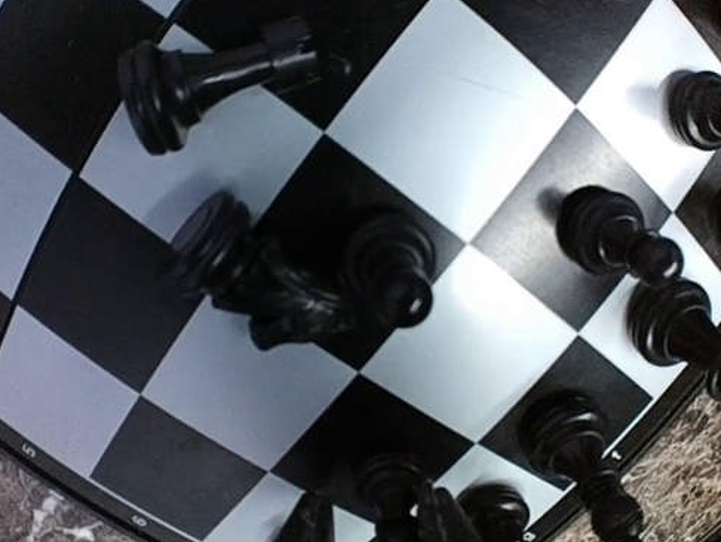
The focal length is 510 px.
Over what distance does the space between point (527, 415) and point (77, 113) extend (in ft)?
0.346

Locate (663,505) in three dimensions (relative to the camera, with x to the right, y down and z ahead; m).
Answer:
(0.104, 0.082, 0.142)

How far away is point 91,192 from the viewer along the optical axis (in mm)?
81

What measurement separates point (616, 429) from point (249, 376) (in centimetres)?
8.4

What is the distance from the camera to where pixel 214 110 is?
0.257ft

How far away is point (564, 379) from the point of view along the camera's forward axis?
100 mm

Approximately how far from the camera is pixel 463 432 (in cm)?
10.2

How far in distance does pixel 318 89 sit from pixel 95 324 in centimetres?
6.1

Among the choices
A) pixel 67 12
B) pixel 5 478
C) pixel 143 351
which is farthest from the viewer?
pixel 5 478

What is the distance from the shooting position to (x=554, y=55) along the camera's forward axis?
0.257 ft

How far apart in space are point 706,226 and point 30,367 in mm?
147

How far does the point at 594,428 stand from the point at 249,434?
2.77 inches

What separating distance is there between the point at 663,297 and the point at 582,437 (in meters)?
0.033

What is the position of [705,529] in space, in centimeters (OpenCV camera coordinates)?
(13.5, 10.4, 15.1)

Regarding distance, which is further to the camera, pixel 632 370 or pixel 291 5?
pixel 632 370

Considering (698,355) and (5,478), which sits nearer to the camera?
(698,355)

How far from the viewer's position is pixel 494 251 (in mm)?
89

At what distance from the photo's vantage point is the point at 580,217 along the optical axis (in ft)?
0.276

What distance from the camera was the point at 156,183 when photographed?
81 mm

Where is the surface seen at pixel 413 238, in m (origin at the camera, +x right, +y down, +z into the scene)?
(0.009, -0.005, 0.082)

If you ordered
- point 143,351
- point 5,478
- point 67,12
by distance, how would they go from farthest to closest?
point 5,478 → point 143,351 → point 67,12

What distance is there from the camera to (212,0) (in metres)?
0.072
